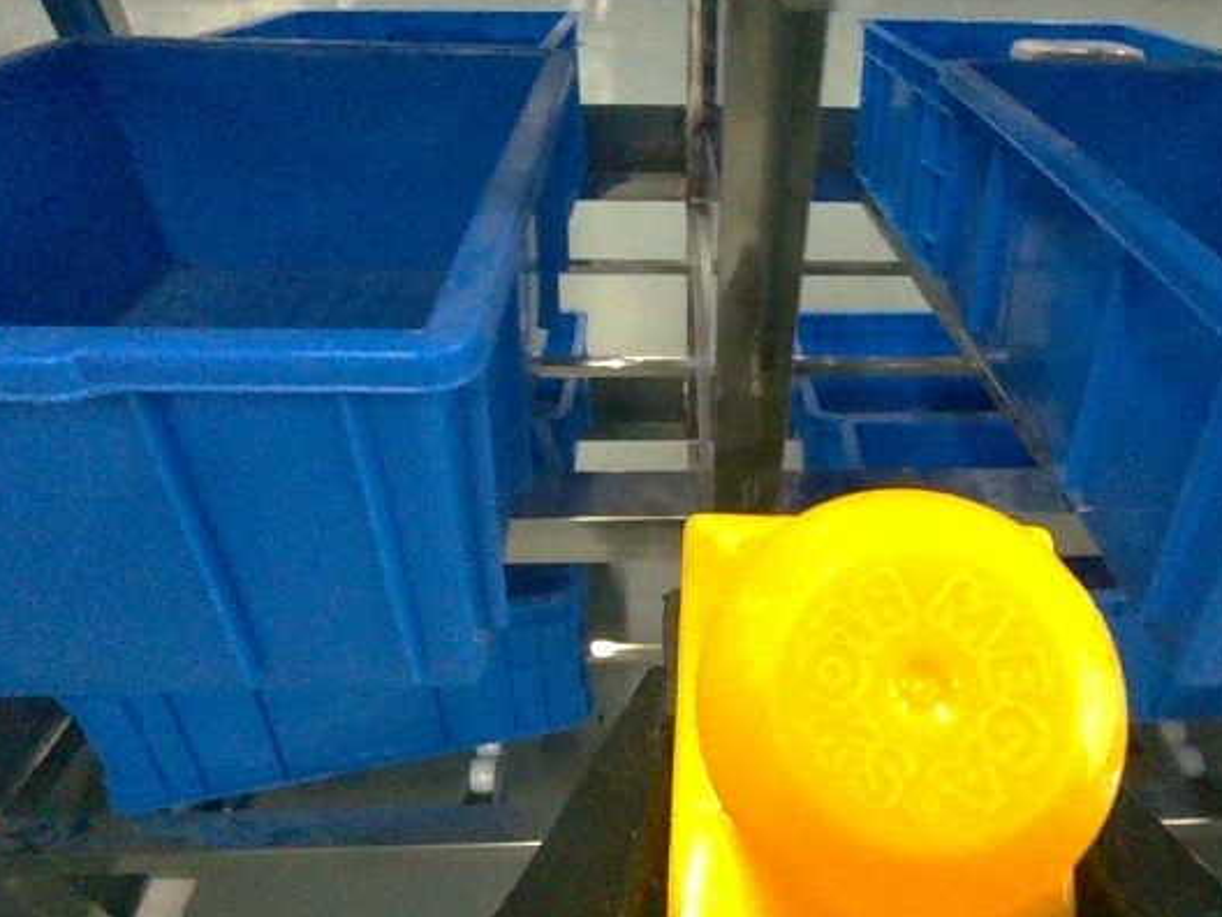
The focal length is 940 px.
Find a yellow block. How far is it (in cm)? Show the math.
Pixel: (903, 695)
Opposite edges: (674, 753), (1123, 776)
Size in pixels = √((1123 − 674)² + (776 − 753)²) = 450 px
Physical size ≈ 3.2 cm
Distance from the camera = focal length × physical size / size in pixels = 940 × 3.2 / 450 = 6.7 cm
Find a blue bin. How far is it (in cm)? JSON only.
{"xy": [258, 464], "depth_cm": 31.4}
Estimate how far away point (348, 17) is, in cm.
102.1
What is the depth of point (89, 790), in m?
0.861
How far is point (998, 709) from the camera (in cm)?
6.2
